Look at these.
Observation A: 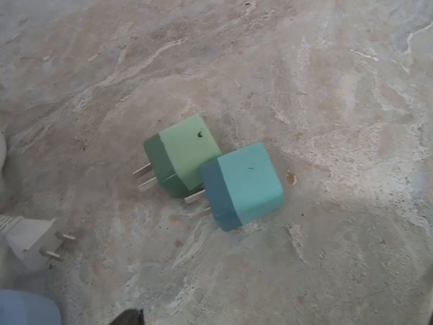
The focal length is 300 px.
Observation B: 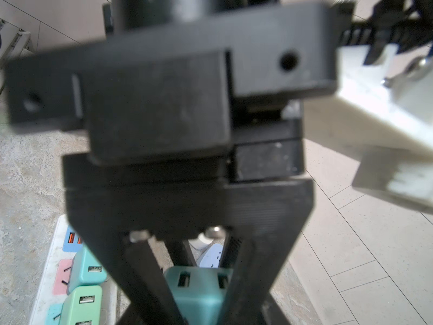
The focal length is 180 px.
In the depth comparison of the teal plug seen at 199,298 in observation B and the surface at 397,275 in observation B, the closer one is the teal plug seen at 199,298 in observation B.
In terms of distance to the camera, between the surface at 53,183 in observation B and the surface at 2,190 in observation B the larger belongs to the surface at 53,183 in observation B.
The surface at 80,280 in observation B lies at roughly 15.5 cm from the camera.
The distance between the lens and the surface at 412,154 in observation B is 7.2 cm.
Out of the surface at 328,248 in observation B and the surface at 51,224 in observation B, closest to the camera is the surface at 51,224 in observation B.
